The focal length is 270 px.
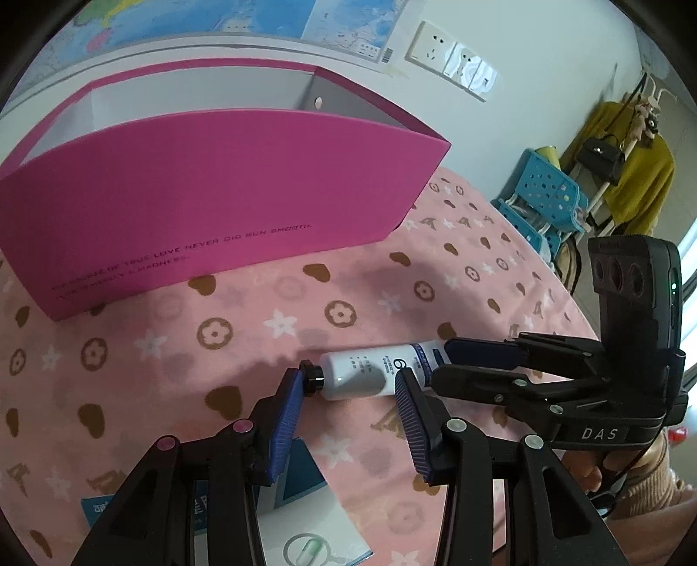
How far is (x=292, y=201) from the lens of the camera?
143 mm

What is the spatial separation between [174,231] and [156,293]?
47mm

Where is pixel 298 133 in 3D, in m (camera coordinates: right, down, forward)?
(-0.024, -0.081, 0.106)

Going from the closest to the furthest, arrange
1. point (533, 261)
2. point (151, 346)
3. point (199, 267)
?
point (151, 346) → point (199, 267) → point (533, 261)

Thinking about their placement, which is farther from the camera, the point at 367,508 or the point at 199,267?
the point at 199,267

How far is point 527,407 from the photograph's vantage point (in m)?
0.096

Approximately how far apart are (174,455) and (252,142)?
12.4 cm

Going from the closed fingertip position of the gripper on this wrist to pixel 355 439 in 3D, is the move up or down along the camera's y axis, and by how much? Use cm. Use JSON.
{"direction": "down", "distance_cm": 3.4}

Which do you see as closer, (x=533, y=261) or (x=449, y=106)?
(x=533, y=261)

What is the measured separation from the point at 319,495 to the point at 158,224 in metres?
0.144

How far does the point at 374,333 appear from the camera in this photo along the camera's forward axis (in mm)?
171

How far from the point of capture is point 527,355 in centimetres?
15.4

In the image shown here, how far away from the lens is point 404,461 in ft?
0.410

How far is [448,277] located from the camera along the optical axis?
233 mm

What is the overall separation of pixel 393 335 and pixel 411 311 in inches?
1.12

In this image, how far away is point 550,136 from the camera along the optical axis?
58.5 centimetres

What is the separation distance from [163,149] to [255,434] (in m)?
0.114

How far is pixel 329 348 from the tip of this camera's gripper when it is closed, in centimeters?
2.9

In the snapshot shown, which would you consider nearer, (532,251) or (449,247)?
(449,247)

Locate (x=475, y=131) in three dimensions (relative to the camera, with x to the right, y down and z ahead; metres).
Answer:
(0.294, -0.410, 0.479)

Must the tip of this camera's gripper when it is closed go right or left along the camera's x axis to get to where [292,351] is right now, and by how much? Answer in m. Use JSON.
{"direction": "left", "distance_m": 0.031}

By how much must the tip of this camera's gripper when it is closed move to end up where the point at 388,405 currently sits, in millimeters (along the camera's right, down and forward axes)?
(22, 21, 13)

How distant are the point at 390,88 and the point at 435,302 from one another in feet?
1.245

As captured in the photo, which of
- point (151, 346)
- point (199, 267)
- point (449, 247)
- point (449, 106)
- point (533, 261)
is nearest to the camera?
point (151, 346)

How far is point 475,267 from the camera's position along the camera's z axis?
263 mm

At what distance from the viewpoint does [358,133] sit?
0.398 ft

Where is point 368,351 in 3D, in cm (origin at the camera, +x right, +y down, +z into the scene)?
(1.0, 2.4, 14.0)
